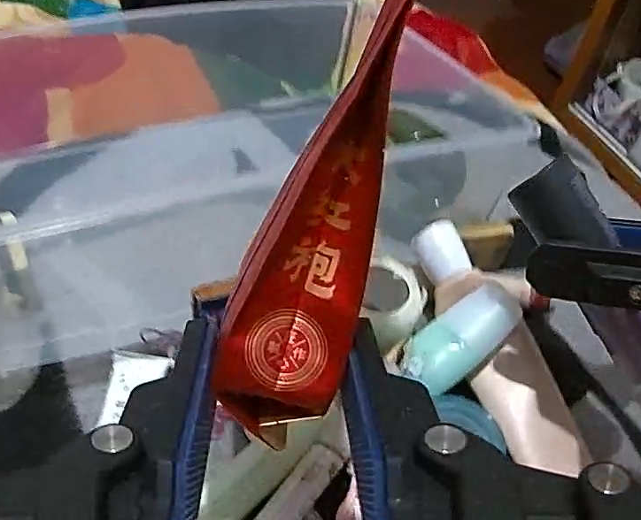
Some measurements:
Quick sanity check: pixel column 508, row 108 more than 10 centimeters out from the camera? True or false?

true

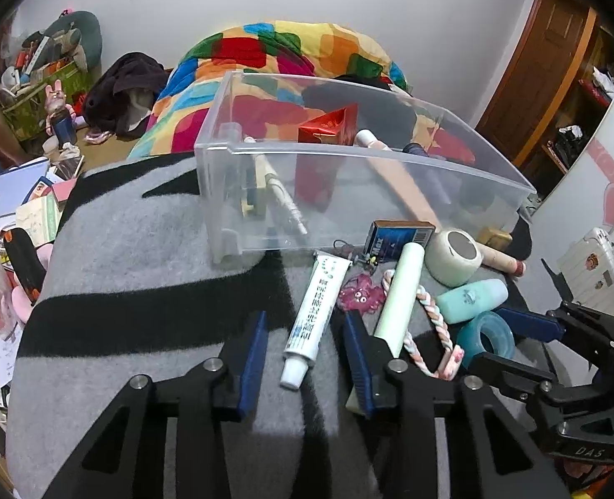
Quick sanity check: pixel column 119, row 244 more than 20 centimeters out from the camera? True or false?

false

